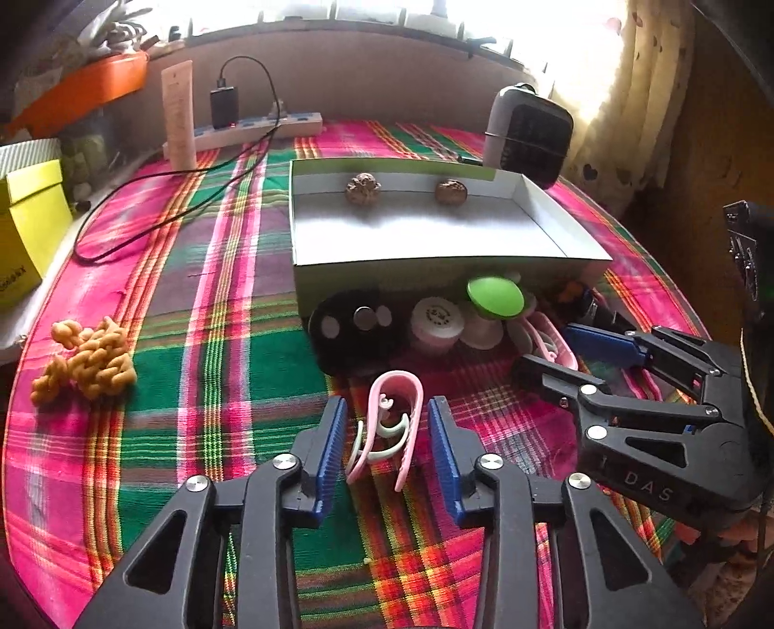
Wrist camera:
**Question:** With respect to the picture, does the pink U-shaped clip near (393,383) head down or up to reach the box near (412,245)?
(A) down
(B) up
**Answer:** B

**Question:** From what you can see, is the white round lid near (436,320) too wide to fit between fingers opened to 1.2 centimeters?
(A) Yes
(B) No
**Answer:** A

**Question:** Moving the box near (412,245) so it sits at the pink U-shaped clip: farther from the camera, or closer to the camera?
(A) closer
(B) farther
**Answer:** A

